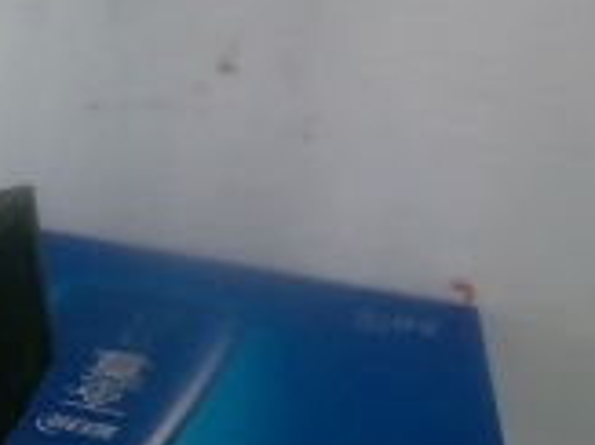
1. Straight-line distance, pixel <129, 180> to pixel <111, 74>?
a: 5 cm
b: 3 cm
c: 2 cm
a
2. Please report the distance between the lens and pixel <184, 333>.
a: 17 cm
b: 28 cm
b
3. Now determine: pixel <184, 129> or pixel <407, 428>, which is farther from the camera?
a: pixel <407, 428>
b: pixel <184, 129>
b
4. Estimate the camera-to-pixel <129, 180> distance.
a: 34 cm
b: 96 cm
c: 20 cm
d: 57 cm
a
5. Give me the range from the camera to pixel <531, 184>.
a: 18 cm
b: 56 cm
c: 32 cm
c
